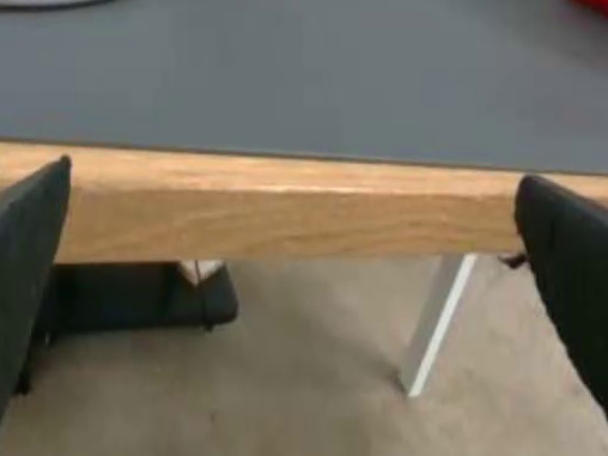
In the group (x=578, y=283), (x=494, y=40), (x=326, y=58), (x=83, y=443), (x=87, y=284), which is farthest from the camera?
(x=87, y=284)

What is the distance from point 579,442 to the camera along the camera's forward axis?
140.7cm

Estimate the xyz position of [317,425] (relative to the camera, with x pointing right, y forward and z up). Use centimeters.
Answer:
(2.4, 120.4, -29.8)

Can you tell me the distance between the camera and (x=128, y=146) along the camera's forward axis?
0.627 ft

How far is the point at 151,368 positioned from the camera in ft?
3.845

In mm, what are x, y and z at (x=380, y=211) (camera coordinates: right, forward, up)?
(28, 227, 5)

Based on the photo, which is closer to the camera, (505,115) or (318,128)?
(318,128)

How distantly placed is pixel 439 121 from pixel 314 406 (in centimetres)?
101.9

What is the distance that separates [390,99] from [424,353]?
108.5cm

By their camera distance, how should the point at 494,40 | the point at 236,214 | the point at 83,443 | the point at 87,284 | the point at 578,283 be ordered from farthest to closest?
the point at 87,284, the point at 83,443, the point at 494,40, the point at 236,214, the point at 578,283

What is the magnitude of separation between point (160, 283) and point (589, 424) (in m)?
1.031

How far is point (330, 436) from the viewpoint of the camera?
3.925 feet

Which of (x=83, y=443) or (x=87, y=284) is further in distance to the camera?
(x=87, y=284)

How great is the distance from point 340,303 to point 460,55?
3.870ft

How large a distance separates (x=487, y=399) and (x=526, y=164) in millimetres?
1235

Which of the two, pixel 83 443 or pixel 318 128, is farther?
pixel 83 443

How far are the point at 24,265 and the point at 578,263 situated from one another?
101 millimetres

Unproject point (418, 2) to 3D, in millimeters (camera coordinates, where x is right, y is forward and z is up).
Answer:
(75, 394, 113)

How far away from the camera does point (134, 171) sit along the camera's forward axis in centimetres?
18.7

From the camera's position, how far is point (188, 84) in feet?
0.748

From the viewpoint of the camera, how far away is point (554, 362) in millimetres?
1584

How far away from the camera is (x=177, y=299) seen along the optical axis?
1.252m

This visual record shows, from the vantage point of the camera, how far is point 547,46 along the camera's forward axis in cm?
40.1
